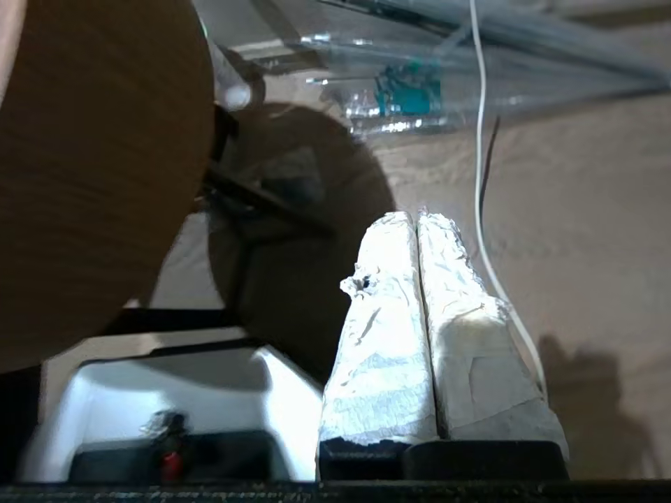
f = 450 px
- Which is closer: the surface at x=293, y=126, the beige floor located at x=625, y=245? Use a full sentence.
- Checking the surface at x=293, y=126 against the beige floor located at x=625, y=245, the one with less depth is the beige floor located at x=625, y=245.
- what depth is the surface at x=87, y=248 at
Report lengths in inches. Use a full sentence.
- Seen from the camera, the surface at x=87, y=248 lies at a depth of 11.0 inches.
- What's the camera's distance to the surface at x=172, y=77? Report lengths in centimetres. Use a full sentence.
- In this image, the depth of the surface at x=172, y=77 is roughly 30.3 centimetres.
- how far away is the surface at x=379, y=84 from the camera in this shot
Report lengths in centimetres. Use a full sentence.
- The distance from the camera to the surface at x=379, y=84 is 66.2 centimetres.
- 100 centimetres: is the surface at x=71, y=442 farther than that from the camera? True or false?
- False.
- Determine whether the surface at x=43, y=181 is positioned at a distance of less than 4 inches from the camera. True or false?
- False.
